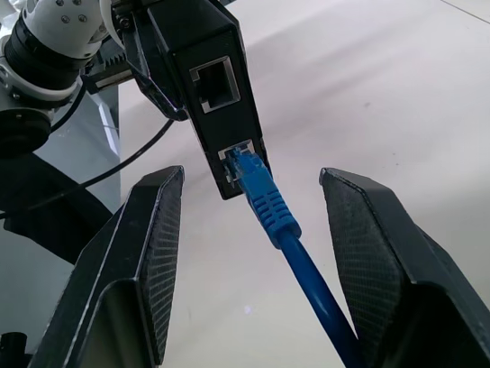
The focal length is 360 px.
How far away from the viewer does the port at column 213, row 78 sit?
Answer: About 0.11 m.
